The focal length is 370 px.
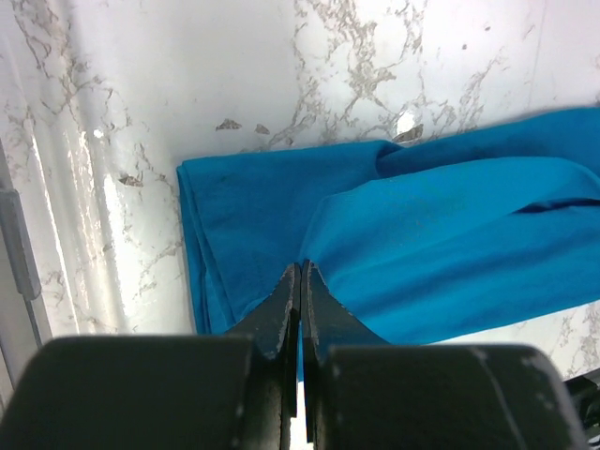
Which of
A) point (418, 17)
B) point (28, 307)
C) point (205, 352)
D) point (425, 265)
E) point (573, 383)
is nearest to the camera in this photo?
point (205, 352)

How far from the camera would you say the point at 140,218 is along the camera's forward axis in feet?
0.693

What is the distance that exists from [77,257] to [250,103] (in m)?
0.132

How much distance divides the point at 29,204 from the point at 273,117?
0.457 feet

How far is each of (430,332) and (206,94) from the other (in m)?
0.257

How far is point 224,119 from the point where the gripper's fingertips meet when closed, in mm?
111

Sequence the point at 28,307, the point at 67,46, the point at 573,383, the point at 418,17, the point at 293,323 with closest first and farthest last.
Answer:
the point at 293,323, the point at 67,46, the point at 28,307, the point at 418,17, the point at 573,383

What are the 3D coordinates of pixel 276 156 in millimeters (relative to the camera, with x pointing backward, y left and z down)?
(-224, 18, -43)

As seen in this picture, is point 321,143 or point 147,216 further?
point 321,143

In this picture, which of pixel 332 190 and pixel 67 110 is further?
pixel 332 190

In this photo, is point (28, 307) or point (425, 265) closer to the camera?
point (28, 307)

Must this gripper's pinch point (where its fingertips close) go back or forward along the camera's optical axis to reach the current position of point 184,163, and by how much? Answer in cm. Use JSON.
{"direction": "forward", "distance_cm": 5.8}

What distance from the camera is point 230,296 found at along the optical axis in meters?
0.227

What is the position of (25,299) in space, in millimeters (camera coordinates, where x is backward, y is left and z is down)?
(-202, 155, 41)

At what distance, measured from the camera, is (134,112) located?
19.4cm

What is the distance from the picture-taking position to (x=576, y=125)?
300 mm

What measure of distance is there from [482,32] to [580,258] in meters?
0.241

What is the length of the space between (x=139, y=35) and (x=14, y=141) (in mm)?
81

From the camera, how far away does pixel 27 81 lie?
0.174 meters

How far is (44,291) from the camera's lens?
20.4 centimetres

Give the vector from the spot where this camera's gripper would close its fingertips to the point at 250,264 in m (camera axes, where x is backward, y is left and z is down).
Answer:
(-0.081, 0.032, 0.005)

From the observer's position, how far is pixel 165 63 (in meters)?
0.193

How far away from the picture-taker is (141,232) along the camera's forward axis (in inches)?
8.41

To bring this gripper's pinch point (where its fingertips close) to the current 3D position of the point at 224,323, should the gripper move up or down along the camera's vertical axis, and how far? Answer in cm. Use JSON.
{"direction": "down", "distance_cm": 4.4}

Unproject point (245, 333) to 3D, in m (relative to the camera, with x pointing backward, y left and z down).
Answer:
(-0.080, 0.013, 0.023)

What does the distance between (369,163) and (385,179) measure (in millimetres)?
15

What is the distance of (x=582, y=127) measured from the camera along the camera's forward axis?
302mm
